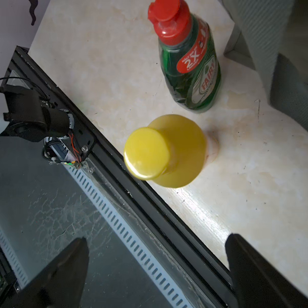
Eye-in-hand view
the dark red-capped bottle near 189,63 depth along approach from fingertips: 12.3 cm
required fingertip move to reach the small orange yellow-capped bottle near 165,151: 0.4 cm right, then 4.5 cm up, then 1.9 cm forward
the dark red-capped bottle near 189,63 left/right of gripper: right
Image-frame vertical shift to point the fingers at the dark red-capped bottle near 189,63: up
